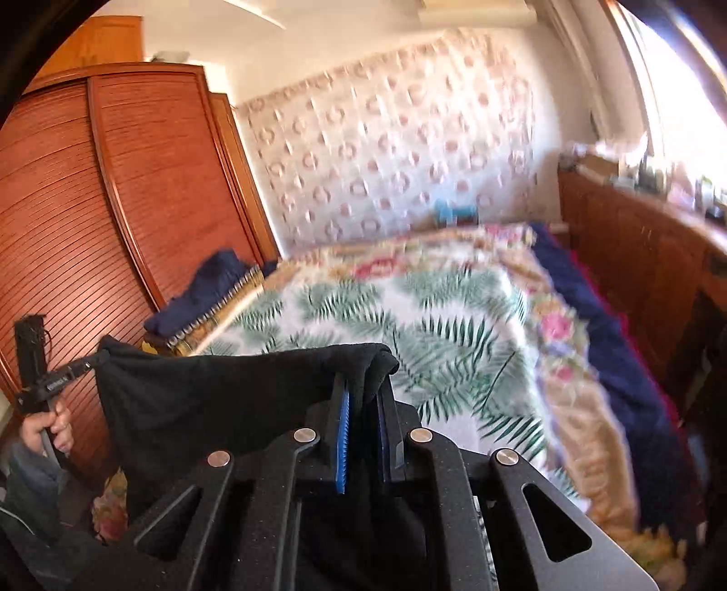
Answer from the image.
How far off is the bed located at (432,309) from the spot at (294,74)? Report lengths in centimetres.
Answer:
239.0
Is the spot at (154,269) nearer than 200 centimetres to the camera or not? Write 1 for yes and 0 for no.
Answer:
1
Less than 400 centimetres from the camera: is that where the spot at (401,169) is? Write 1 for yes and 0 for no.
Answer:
1
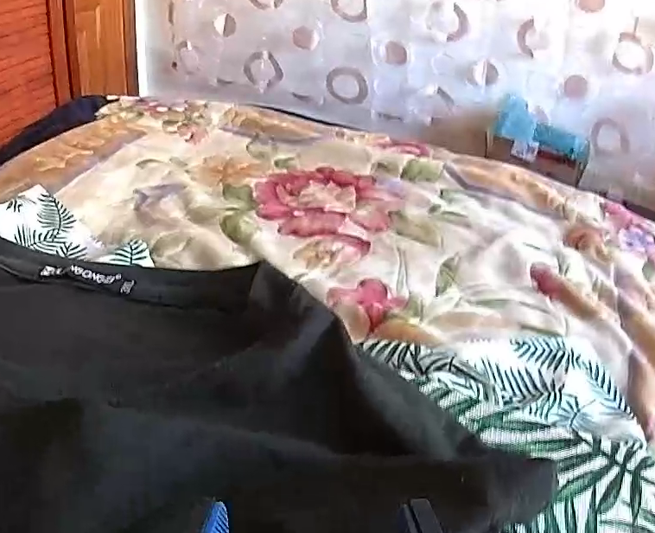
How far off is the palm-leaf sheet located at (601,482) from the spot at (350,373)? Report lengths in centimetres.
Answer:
11.0
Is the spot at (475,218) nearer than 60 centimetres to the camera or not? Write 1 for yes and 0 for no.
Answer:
0
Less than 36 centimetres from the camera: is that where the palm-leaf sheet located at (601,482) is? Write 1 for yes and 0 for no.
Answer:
1
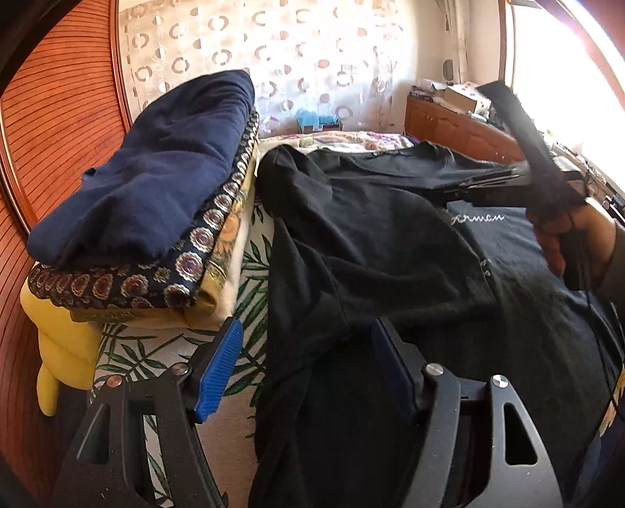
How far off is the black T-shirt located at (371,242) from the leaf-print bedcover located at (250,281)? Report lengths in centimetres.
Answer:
10.3
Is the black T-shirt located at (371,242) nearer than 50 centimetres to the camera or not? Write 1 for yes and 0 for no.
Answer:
1
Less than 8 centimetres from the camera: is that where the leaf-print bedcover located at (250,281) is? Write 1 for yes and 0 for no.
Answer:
0
